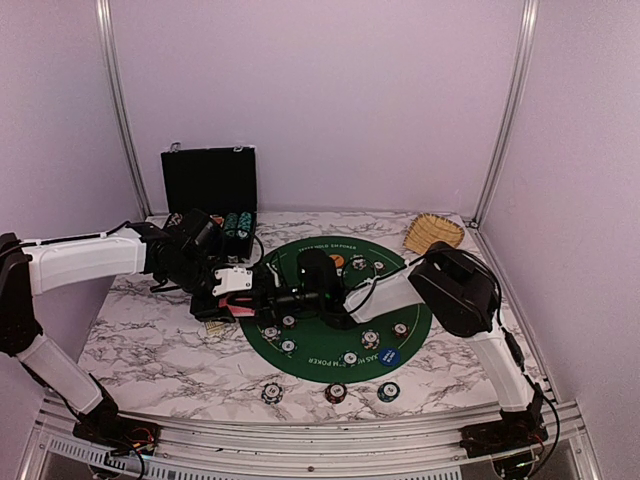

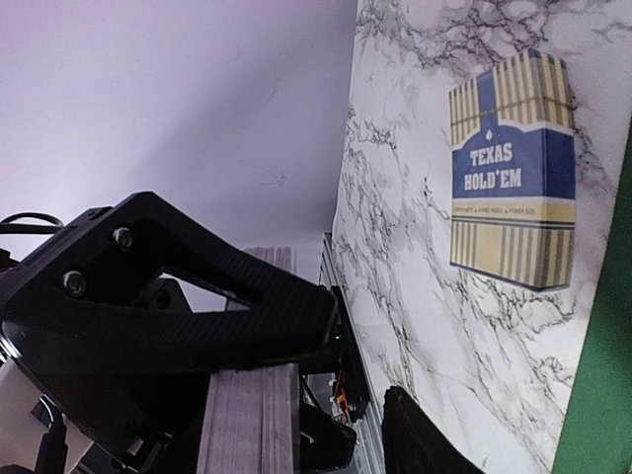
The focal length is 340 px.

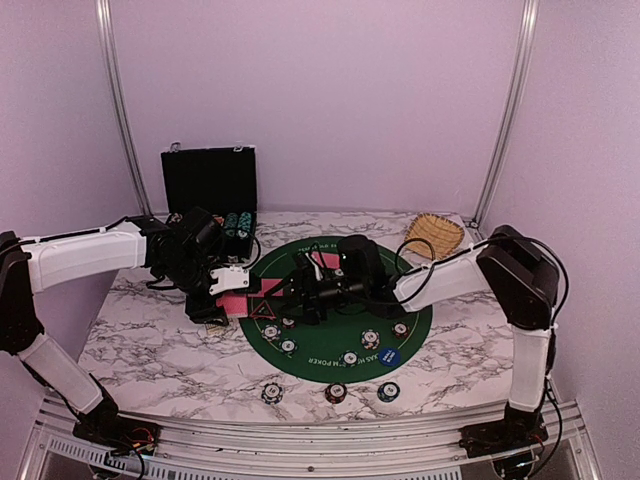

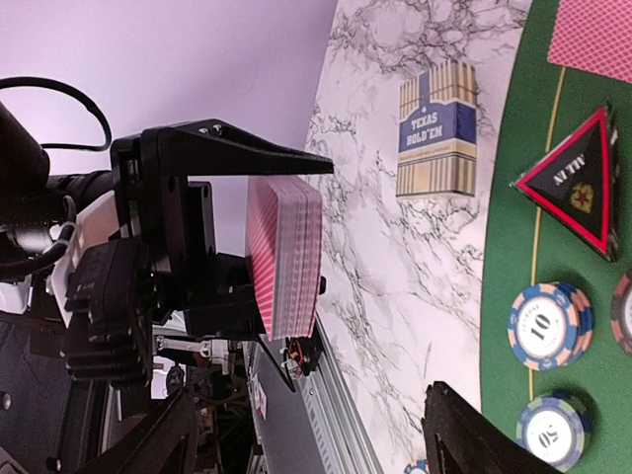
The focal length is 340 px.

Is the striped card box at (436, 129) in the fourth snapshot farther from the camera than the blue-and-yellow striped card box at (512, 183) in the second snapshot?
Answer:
Yep.
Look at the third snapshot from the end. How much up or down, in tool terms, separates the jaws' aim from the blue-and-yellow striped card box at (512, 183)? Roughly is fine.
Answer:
55 mm up.
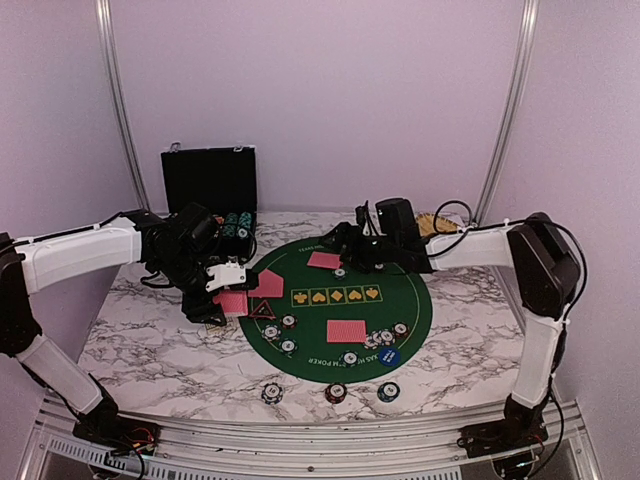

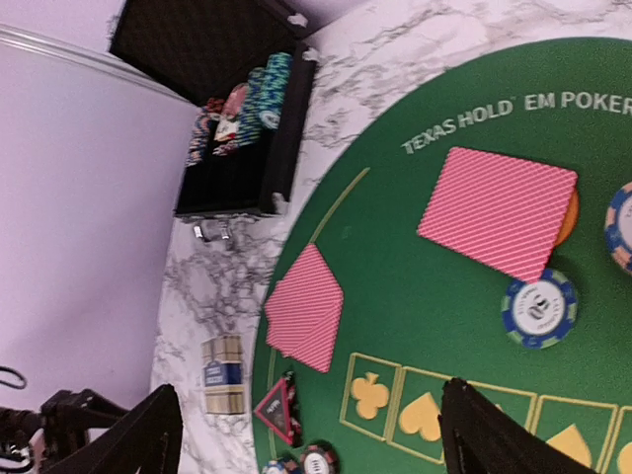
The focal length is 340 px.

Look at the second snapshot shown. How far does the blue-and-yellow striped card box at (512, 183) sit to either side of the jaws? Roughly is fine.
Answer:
78 mm right.
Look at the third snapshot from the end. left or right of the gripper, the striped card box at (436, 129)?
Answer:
Right.
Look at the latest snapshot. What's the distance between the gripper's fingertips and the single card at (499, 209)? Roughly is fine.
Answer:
148 mm.
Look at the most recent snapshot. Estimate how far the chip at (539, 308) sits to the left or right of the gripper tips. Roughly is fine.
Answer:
115 mm right.
